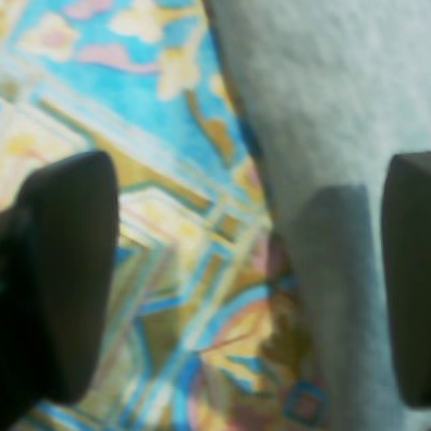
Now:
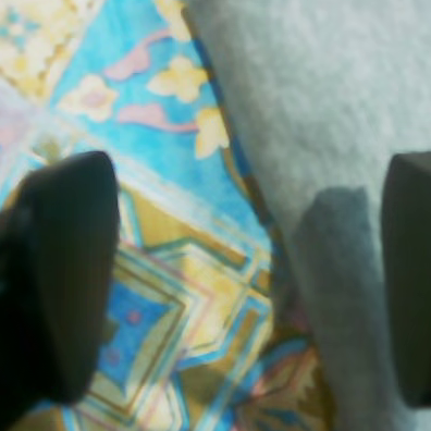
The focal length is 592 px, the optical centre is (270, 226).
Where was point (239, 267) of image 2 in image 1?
[203, 211]
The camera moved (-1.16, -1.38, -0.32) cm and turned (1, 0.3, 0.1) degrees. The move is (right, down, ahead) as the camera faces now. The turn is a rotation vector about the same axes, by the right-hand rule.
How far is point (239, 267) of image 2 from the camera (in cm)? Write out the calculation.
Match in image 1: (203, 211)
Lens distortion: small
Without the rotation = (203, 211) rotated by (-1, -0.3, -0.1) degrees = (200, 221)
Disparity in y = 221 - 267 = -46 px
Pixels from centre = 221 - 226 = -5 px
Depth = (focal length × move down - pixels from centre × move ahead) / disparity = (592 × (-1.38) - (-5) × (-0.32)) / (-46) = (-816.96 - 1.6) / (-46) = -818.56 / (-46) = 17.8 cm
